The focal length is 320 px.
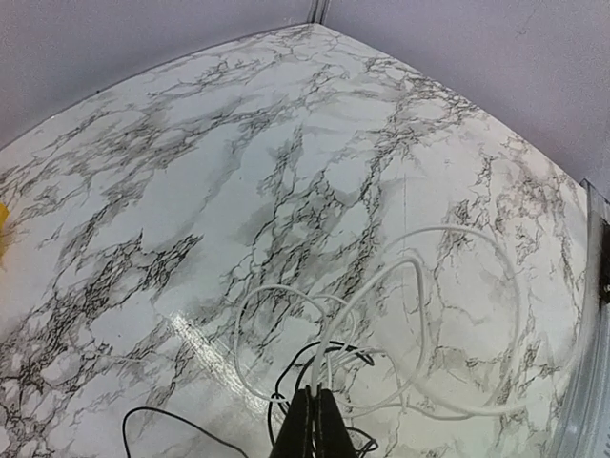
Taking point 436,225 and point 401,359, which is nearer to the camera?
point 401,359

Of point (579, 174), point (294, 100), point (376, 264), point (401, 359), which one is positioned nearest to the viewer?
point (401, 359)

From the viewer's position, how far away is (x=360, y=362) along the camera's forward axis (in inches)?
9.18

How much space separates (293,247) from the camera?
0.282 m

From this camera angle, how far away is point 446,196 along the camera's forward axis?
14.17 inches

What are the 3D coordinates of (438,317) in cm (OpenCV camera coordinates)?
(11.4, 7.3, 26.6)

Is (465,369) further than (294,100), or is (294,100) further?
(294,100)

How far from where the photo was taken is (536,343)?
0.867 feet

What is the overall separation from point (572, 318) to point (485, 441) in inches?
7.95

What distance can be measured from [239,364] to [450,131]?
441 mm

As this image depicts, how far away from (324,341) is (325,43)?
0.578 metres

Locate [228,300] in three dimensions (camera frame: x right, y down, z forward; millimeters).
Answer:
(-65, 51, 244)

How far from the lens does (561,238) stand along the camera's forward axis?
0.367m

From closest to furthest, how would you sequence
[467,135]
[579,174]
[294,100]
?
[294,100] → [467,135] → [579,174]

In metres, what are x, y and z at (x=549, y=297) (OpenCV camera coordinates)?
(0.279, 0.072, 0.301)

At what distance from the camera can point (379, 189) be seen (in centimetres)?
34.4

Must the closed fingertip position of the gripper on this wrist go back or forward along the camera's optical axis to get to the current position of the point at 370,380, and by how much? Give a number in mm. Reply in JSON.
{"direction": "forward", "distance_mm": 132}

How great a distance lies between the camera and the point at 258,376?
0.703ft

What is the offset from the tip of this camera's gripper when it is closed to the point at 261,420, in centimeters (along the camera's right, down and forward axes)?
(-3.5, 7.5, 10.4)

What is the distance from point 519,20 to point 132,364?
29.80 inches

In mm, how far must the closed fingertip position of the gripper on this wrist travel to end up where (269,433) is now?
132

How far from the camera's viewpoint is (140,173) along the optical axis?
300 mm

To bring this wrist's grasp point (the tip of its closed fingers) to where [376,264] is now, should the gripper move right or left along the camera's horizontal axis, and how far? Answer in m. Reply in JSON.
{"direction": "right", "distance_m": 0.058}

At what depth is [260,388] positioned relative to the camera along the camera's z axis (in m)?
0.209

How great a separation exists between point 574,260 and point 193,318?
18.63 inches

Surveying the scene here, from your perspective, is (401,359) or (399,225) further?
(399,225)

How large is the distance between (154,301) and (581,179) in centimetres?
77.7
